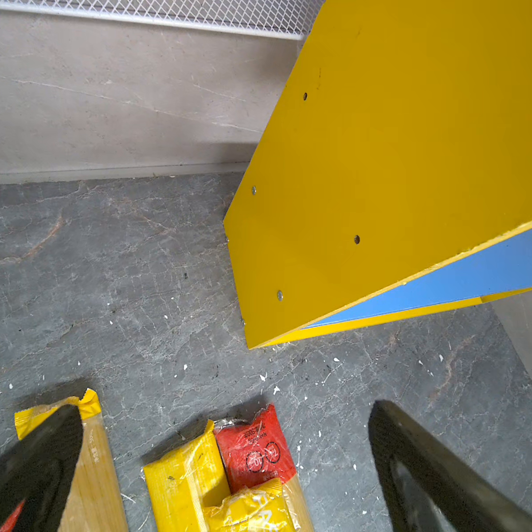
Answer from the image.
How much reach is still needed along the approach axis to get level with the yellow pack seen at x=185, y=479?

Approximately 13.0 centimetres.

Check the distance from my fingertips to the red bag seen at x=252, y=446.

Approximately 31.5 centimetres.

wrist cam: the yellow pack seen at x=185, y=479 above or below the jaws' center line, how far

27.3 centimetres down.

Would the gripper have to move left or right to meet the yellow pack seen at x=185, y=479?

Left.

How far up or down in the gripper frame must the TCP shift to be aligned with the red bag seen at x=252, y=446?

26.9 centimetres down.

